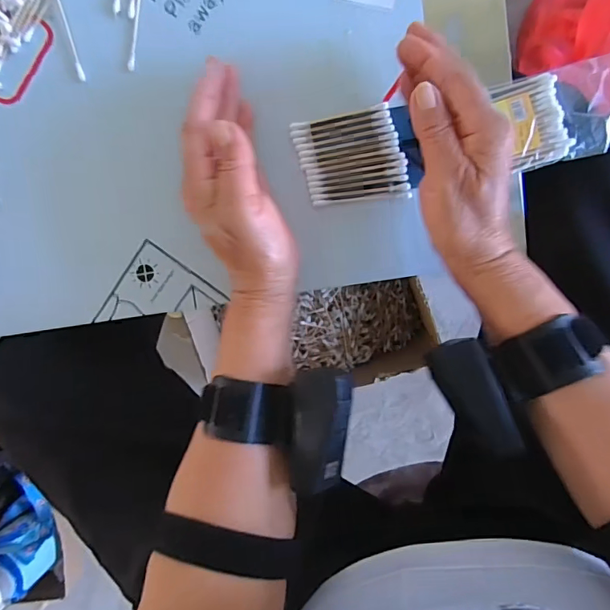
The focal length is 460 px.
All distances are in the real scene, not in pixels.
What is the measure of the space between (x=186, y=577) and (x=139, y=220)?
0.798ft

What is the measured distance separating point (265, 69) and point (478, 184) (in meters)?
0.181

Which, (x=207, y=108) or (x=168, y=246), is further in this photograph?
(x=168, y=246)

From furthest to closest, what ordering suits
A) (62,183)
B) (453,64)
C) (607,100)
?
(62,183) > (607,100) > (453,64)

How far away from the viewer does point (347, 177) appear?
340mm

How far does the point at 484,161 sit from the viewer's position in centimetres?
24.7

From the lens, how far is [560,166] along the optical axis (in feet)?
1.063

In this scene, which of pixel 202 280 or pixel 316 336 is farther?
pixel 316 336

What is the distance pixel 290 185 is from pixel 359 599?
0.921ft

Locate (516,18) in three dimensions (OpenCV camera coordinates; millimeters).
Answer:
(372, -505, 777)

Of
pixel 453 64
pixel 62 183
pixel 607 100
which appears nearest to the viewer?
pixel 453 64

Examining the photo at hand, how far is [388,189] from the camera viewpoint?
338 mm

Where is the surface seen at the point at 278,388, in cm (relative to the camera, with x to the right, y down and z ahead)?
(-1.6, 5.1, 28.3)

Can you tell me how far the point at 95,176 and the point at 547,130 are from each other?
0.331 m

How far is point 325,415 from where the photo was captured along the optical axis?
0.268m

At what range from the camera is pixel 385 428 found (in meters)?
0.867

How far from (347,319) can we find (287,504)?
18.27 inches

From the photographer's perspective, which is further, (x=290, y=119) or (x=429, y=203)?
(x=290, y=119)

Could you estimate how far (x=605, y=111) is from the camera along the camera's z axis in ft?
1.003

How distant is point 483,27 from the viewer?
31.1cm

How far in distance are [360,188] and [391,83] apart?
0.077 meters

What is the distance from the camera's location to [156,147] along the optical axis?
34.4 centimetres

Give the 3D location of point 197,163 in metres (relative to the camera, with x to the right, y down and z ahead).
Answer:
(-0.064, -0.085, 0.271)
